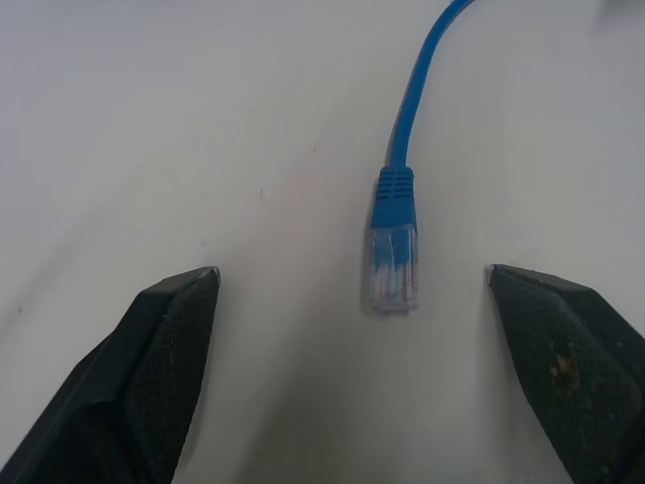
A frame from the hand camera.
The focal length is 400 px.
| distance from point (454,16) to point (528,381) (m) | 0.132 |
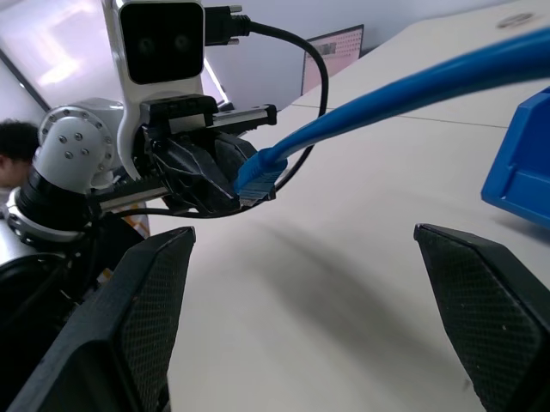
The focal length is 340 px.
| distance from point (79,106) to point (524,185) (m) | 0.304 |
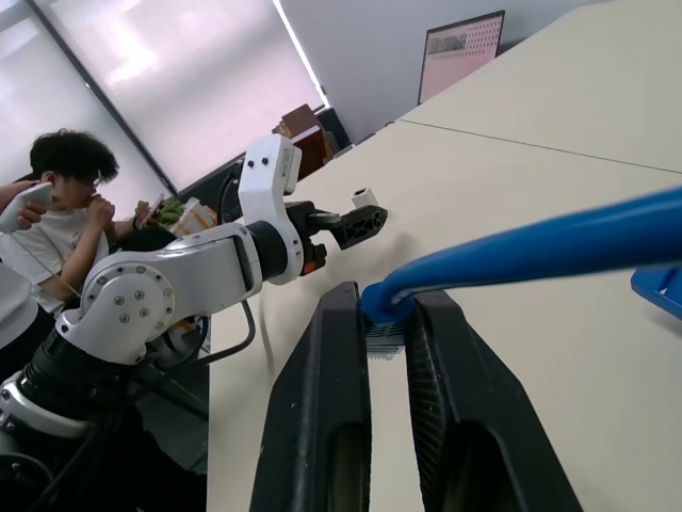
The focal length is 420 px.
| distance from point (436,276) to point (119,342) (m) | 0.259 |
